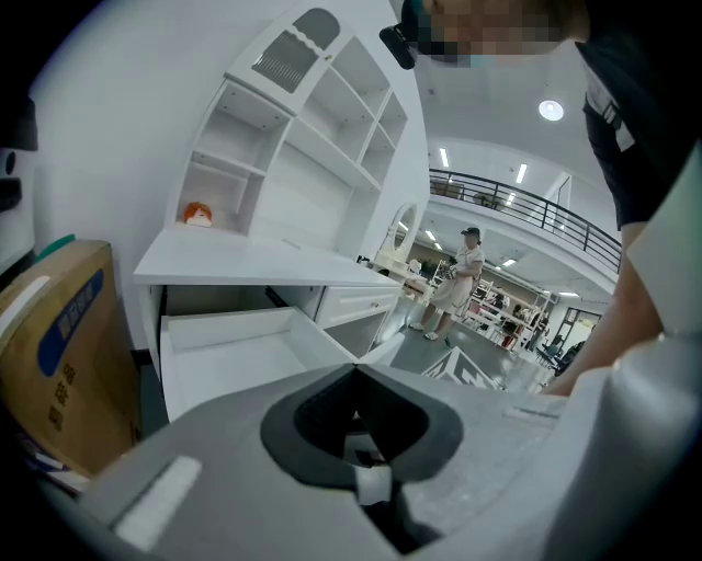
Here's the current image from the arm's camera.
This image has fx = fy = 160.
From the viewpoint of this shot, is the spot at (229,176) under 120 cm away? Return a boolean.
true
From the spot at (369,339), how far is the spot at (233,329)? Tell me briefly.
The spot at (233,329) lies at a distance from the spot at (369,339) of about 817 mm.
